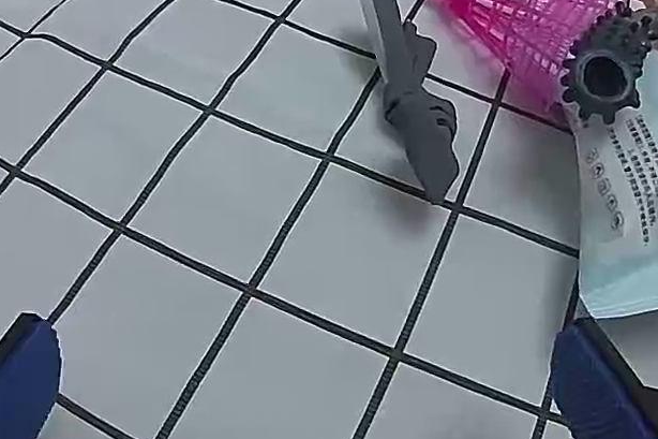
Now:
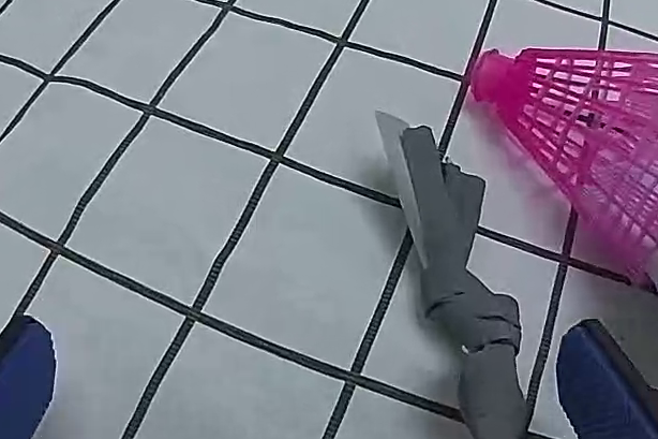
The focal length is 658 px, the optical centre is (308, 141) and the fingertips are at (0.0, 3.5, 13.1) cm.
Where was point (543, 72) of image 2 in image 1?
out of view
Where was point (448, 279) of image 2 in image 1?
[402, 85]
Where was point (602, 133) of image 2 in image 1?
[523, 3]
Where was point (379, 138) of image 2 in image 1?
[358, 5]
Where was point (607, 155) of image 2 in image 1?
[525, 14]
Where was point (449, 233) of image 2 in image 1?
[405, 60]
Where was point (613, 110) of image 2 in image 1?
out of view
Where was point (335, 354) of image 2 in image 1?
[316, 142]
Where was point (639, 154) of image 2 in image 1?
[547, 10]
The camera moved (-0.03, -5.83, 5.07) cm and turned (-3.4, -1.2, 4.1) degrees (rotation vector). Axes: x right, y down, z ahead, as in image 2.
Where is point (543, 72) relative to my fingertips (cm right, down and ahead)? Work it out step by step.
Match in image 1: out of view, so can't triangulate
Depth by eye ≈ 16.2 cm
Right of the camera ≈ 6.1 cm
Down from the camera ≈ -1.8 cm
From the fingertips = (right, down, depth) − fingertips = (6.1, -1.8, 16.2) − (0.0, 3.5, 13.1) = (6.1, -5.3, 3.1) cm
Between the fingers? no
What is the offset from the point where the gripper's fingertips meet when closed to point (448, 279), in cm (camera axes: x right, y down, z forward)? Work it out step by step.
Match in image 1: (402, 85)
Lens distortion: small
Corrected for the turn = (402, 85) rotated by (3.4, 1.2, -4.1) degrees = (411, 38)
Disparity in y = 38 − 279 = -241 px
Pixels from centre = 38 − 141 = -103 px
Depth = (focal length × move down − pixels from centre × move ahead) / disparity = (658 × (-5.83) − (-103) × 5.07) / (-241) = (-3836.14 − (-522.21)) / (-241) = -3313.93 / (-241) = 13.8 cm
Right of the camera = (x − centre x) × depth / focal length = (448 − 308) × 13.8 / 658 = 2.9 cm
Down from the camera = (y − centre y) × depth / focal length = (279 − 141) × 13.8 / 658 = 2.9 cm
From the fingertips = (right, down, depth) − fingertips = (2.9, 2.9, 13.8) − (0.0, 3.5, 13.1) = (2.9, -0.6, 0.7) cm
Between the fingers? maybe
